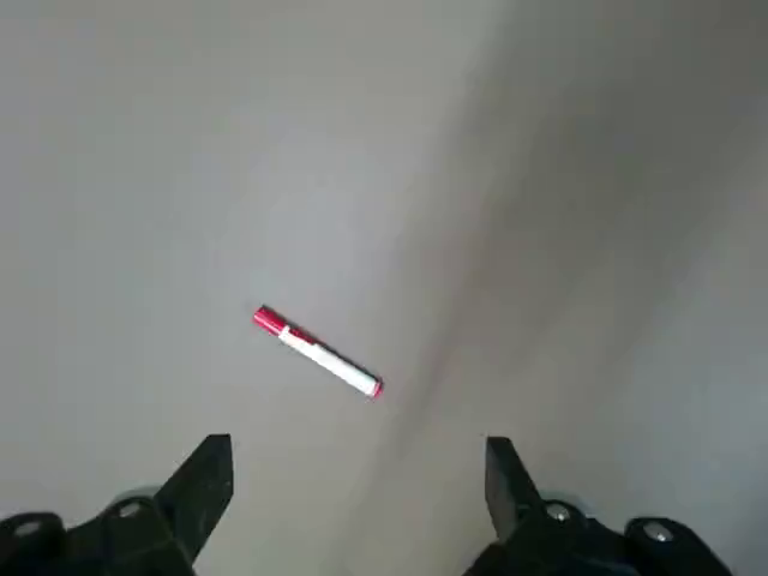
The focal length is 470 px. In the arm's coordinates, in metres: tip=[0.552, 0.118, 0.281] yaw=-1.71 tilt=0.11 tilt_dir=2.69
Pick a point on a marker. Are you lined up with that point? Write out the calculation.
Marker: at (268, 318)
Going straight down, the gripper lands at: (392, 281)
Offset right in the picture: about -0.115 m
Offset up in the picture: about -0.035 m
Picture right, in the arm's axes = (cos(yaw), sin(yaw)) = (cos(-1.71), sin(-1.71)) = (-0.139, -0.990)
Picture up, in the arm's axes = (-sin(yaw), cos(yaw)) = (0.990, -0.139)
Move = offset right * picture right + offset up * picture up = -0.115 * (-0.139, -0.990) + (-0.035) * (0.990, -0.139) = (-0.019, 0.119) m
Goal = tip + move = (0.552, 0.118) + (-0.019, 0.119) = (0.533, 0.237) m
Distance to move = sqrt((-0.019)^2 + 0.119^2) = 0.121 m
Lined up (within 0.02 m)? 0.121 >= 0.02, so no
